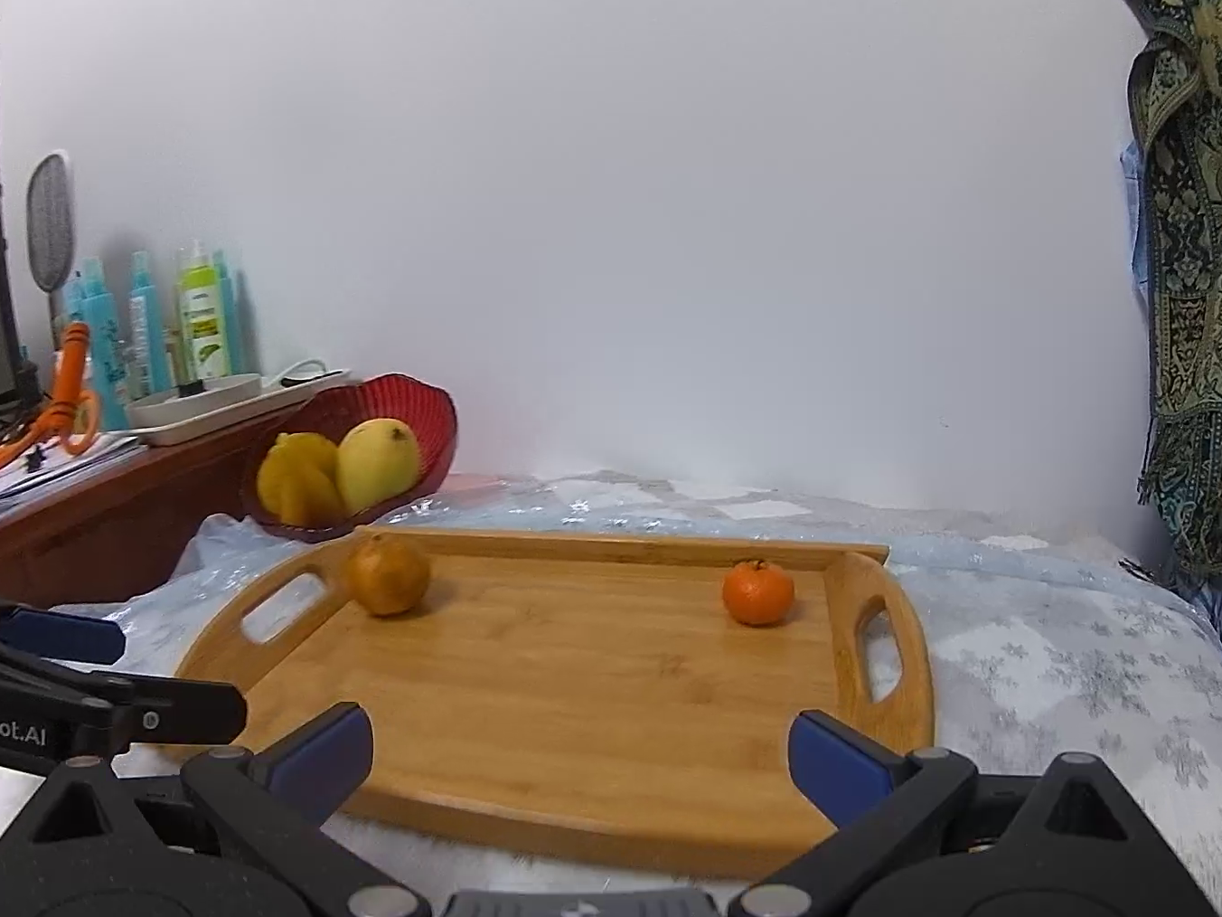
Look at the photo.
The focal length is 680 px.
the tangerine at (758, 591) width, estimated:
40 mm
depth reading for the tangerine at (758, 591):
344 mm
